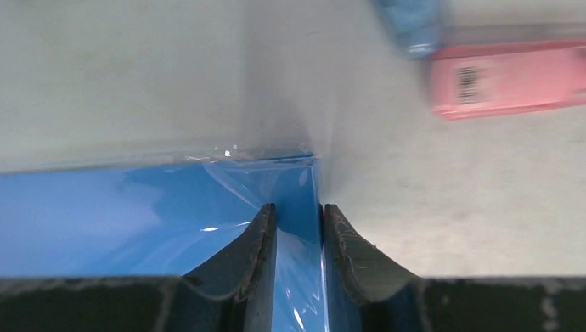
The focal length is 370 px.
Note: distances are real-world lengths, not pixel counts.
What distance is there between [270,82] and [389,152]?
56mm

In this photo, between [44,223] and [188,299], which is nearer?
[188,299]

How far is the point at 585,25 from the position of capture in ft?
0.426

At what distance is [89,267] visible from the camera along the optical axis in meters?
0.171

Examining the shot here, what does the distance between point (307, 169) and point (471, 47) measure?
7.7 centimetres

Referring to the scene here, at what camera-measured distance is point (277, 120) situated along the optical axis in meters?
0.150

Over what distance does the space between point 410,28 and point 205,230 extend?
4.62 inches

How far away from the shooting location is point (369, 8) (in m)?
0.135

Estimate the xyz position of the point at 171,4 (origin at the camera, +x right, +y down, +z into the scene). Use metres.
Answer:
(-0.046, -0.061, 0.140)

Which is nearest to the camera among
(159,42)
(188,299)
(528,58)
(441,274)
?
(188,299)

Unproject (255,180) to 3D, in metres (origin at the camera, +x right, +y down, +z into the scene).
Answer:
(-0.016, 0.006, 0.154)

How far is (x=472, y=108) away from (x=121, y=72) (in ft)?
0.449

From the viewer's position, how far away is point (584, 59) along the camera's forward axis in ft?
0.404

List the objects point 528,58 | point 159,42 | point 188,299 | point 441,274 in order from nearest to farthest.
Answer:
point 188,299
point 528,58
point 159,42
point 441,274

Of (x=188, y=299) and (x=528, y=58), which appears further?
(x=528, y=58)

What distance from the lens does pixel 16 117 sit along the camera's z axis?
158mm

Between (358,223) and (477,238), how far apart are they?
54 millimetres

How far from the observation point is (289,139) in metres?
0.152

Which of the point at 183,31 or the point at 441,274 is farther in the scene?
the point at 441,274

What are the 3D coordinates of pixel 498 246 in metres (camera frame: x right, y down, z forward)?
(0.093, 0.036, 0.159)

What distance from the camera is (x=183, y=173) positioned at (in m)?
0.157

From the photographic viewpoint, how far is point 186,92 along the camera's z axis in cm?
14.9

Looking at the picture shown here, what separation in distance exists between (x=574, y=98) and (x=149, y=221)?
177 mm
